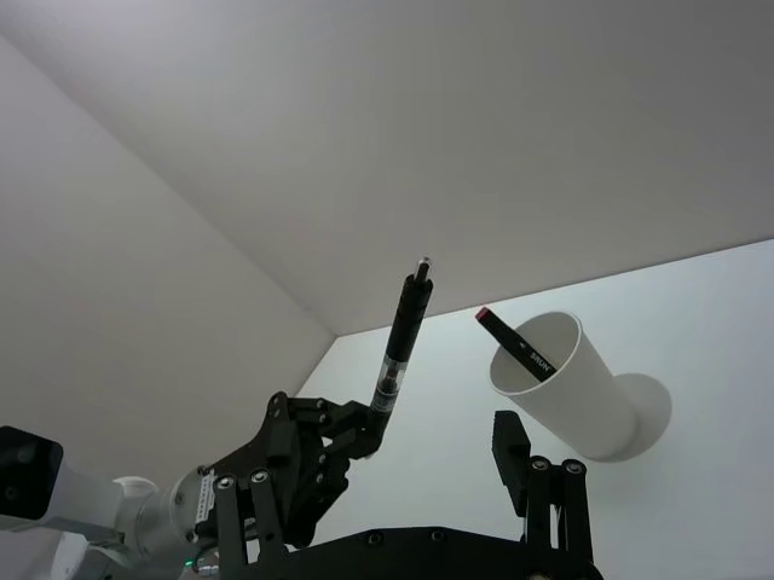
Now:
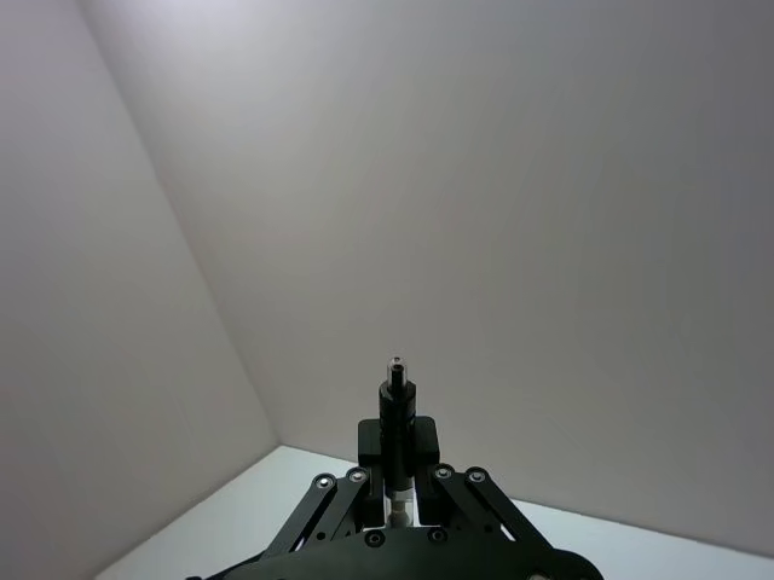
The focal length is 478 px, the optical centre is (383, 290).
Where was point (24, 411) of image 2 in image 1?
[112, 383]
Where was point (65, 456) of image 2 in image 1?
[163, 406]
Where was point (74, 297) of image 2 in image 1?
[103, 277]
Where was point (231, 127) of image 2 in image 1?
[159, 57]
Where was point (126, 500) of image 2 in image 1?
[228, 424]
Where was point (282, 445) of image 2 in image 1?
[338, 337]
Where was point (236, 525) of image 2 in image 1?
hidden
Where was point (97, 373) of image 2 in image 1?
[154, 333]
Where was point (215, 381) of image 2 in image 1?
[257, 304]
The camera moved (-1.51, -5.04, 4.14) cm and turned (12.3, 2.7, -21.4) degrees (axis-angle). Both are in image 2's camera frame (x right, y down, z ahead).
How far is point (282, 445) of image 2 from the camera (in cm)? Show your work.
Same point in image 1: (338, 337)
Lens distortion: small
Corrected for the turn = (338, 337) rotated by (-12.3, -2.7, 21.4) degrees = (279, 417)
Disparity in y = 417 - 445 = -28 px
Pixels from centre = 417 - 290 = 127 px
Depth = (focal length * move down - pixels from centre * move ahead) / disparity = (478 * (-5.04) - 127 * 4.14) / (-28) = (-2409.12 - 525.78) / (-28) = -2934.9 / (-28) = 104.8 cm
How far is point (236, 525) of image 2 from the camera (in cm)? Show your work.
Same point in image 1: hidden, so can't triangulate
Estimated depth ≈ 79.0 cm
